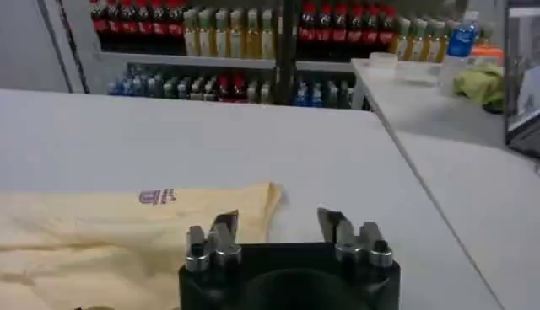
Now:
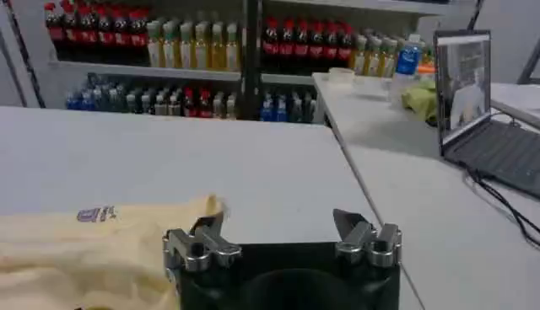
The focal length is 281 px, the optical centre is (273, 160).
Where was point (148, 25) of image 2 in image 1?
[184, 14]
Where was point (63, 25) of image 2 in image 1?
[106, 17]
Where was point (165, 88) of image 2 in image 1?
[200, 77]
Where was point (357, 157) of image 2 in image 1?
[408, 145]
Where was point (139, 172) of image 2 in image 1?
[183, 155]
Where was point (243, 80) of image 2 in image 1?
[277, 68]
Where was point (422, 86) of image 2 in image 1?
[478, 69]
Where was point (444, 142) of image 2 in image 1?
[509, 129]
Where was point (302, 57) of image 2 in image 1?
[340, 43]
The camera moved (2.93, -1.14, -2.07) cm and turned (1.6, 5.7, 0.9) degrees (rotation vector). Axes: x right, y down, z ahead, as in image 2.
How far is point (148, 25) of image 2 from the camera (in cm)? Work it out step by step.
Match in image 1: (184, 14)
Lens distortion: small
With the camera's turn undone = (184, 14) rotated by (-1.6, -5.7, -0.9) degrees = (151, 20)
Disparity in y = 20 - 25 = -5 px, too small to triangulate
Depth ≈ 125.0 cm
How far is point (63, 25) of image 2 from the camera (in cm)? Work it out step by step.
Match in image 1: (106, 17)
Lens distortion: small
With the camera's turn undone = (106, 17) rotated by (-1.6, -5.7, -0.9) degrees = (66, 20)
Disparity in y = 20 - 25 = -5 px, too small to triangulate
Depth ≈ 122.7 cm
